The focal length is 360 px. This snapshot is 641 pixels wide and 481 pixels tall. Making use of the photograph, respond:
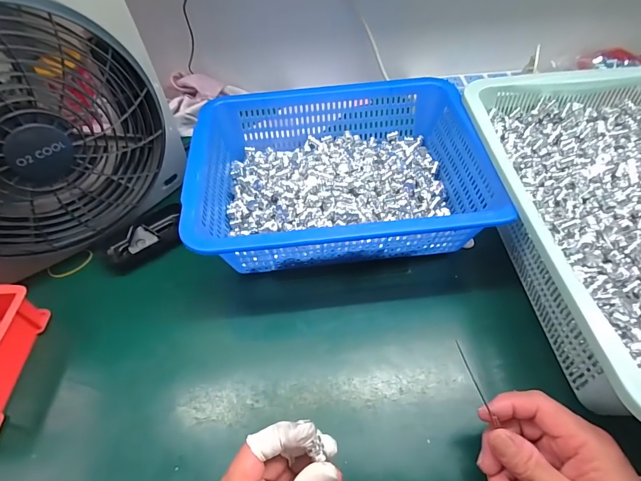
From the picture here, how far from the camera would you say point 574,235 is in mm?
355

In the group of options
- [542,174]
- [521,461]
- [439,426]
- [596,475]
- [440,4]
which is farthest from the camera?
[440,4]

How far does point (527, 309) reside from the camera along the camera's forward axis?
402 millimetres

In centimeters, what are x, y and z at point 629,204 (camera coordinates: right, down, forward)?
(32.9, -3.8, 38.4)

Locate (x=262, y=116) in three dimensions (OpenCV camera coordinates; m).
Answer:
(-0.084, -0.179, 0.520)

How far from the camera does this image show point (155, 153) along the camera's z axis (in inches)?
18.81

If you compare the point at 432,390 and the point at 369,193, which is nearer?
the point at 432,390

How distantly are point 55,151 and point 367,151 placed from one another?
1.217 ft

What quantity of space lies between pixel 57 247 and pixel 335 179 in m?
0.348

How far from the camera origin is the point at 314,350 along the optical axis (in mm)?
385

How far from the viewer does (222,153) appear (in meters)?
0.490

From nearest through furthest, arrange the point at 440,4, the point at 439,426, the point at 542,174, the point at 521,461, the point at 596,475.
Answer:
the point at 596,475
the point at 521,461
the point at 439,426
the point at 542,174
the point at 440,4

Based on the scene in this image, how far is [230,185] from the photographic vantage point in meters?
0.488

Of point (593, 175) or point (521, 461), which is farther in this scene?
point (593, 175)

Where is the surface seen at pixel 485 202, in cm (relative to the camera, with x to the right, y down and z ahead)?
(18.6, -4.3, 40.6)

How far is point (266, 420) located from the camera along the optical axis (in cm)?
34.3

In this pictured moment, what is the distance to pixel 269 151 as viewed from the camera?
0.519 m

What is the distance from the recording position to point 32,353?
0.393 m

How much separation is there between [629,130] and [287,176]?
46.9 centimetres

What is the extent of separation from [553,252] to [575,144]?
0.805 ft

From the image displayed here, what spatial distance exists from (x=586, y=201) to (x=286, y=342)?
368 mm

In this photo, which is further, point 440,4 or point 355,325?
point 440,4

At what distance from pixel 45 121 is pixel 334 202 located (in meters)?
0.306
